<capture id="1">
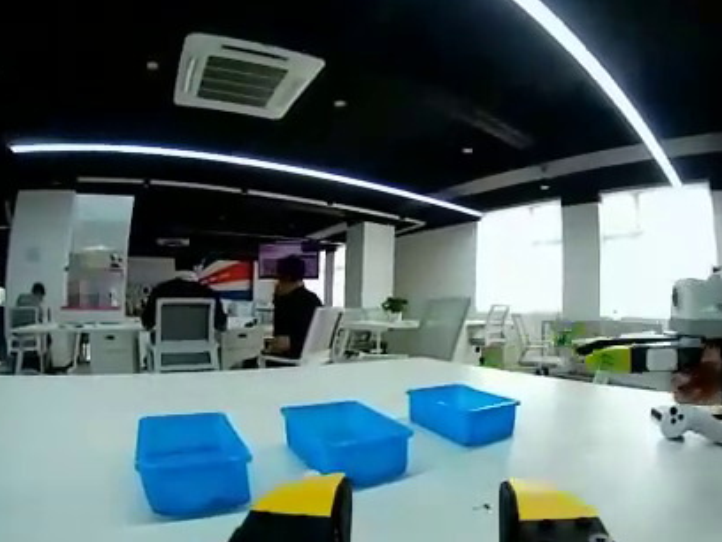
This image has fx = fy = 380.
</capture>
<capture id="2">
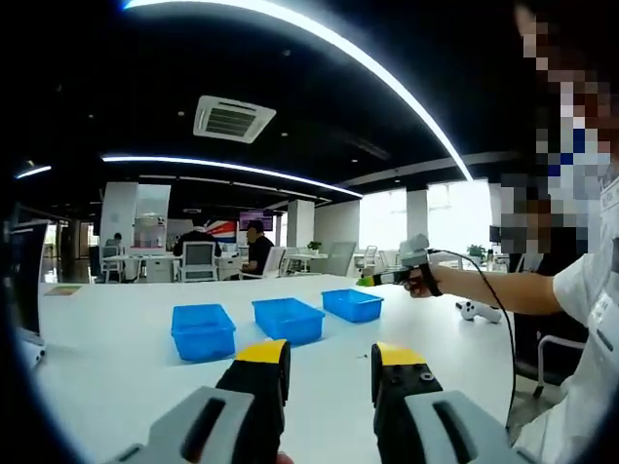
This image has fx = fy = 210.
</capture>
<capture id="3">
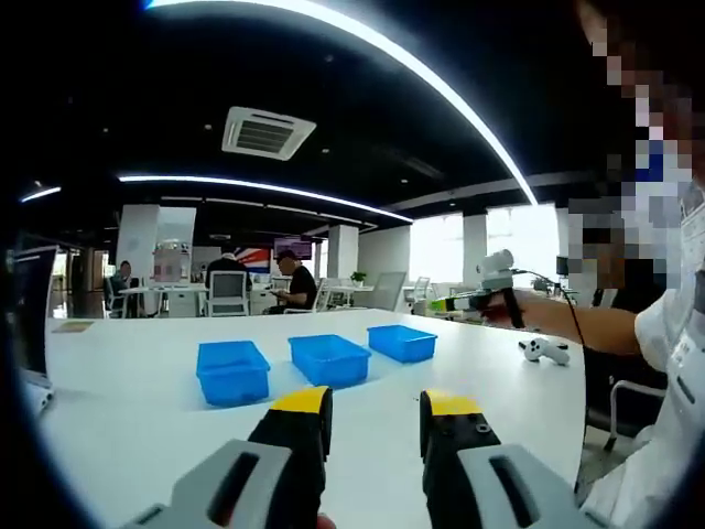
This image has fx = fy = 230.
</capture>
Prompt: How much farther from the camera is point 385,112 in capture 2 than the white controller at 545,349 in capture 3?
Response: 1.79 meters

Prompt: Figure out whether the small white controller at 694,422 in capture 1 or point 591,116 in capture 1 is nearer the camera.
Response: the small white controller at 694,422 in capture 1

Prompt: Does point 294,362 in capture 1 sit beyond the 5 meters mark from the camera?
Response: no

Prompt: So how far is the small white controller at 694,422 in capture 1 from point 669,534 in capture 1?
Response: approximately 0.29 meters

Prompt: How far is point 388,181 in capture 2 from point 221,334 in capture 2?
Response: approximately 4.72 meters

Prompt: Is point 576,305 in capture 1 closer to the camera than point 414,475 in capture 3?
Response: no

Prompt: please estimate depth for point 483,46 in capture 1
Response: approximately 2.11 meters

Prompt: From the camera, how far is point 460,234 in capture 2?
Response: approximately 3.36 meters

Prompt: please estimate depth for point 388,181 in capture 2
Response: approximately 4.39 meters

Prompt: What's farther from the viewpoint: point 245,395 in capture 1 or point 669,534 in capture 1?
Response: point 245,395 in capture 1

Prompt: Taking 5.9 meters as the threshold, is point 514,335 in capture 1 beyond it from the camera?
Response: no

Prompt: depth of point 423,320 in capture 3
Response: approximately 1.12 meters

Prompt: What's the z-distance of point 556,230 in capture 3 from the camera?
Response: approximately 3.08 meters

